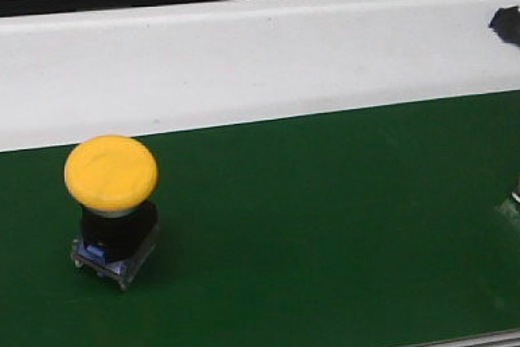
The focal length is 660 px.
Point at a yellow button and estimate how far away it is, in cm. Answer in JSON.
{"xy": [109, 172], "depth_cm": 26.4}
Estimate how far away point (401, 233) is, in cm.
34.7
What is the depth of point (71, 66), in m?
0.486
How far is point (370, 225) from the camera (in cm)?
34.9
